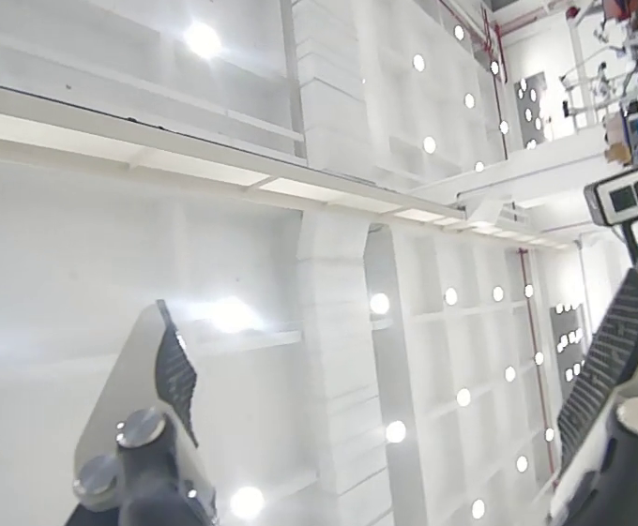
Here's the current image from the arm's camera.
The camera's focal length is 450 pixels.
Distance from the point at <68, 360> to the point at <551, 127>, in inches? Just about 235.7 inches.
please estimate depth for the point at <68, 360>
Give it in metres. I'd say 3.034 metres.
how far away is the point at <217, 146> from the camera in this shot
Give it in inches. The camera is 116.2 inches from the point at <217, 146>.
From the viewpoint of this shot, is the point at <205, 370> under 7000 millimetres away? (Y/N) Y.
